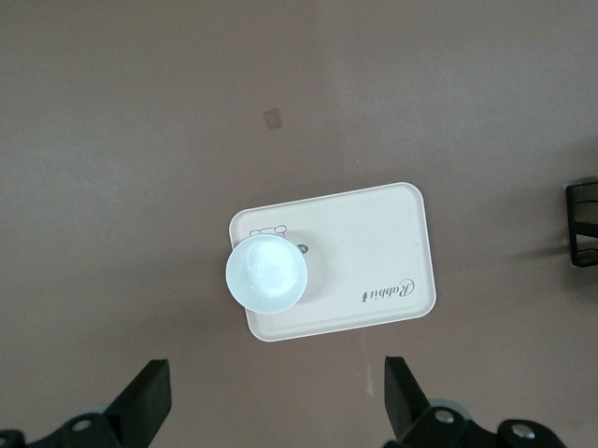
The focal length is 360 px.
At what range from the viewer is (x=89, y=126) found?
1.835 feet

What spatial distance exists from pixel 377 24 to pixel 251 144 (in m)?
0.257

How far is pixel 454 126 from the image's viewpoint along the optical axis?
550mm

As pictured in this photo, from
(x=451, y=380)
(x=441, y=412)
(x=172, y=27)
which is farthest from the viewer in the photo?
(x=451, y=380)

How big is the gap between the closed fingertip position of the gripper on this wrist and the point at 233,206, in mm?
430

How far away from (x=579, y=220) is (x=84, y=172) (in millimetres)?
777

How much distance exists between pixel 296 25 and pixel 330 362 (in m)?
0.533

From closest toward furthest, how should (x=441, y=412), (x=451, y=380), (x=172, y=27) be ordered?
(x=441, y=412)
(x=172, y=27)
(x=451, y=380)

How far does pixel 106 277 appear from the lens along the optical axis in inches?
23.22

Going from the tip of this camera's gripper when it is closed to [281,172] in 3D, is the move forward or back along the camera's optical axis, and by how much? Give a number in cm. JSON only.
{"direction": "forward", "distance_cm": 39.9}

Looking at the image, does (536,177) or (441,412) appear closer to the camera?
(441,412)

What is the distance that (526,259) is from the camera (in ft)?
1.884

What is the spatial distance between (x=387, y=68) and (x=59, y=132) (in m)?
0.516

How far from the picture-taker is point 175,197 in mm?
571

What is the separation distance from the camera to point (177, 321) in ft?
1.958

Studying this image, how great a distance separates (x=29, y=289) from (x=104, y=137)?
11.20 inches

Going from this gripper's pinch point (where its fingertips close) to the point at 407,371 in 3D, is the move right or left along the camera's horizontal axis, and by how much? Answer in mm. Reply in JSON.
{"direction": "right", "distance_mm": 50}

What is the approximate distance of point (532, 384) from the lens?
0.600 m

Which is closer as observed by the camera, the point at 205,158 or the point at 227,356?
the point at 205,158

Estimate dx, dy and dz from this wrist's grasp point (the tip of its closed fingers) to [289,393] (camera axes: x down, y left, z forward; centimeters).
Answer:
(21.7, 1.1, 44.5)

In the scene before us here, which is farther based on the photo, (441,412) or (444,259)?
(444,259)

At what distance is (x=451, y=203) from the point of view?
565 mm

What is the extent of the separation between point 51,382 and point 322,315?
0.478m

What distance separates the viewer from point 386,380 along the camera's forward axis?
14.6 centimetres

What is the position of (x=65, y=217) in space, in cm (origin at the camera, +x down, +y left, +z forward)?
(-1.8, 38.0, 57.8)

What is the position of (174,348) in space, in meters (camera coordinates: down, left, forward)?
(0.202, 0.213, 0.603)

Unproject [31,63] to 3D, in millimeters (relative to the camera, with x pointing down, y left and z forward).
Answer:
(-251, 413, 549)
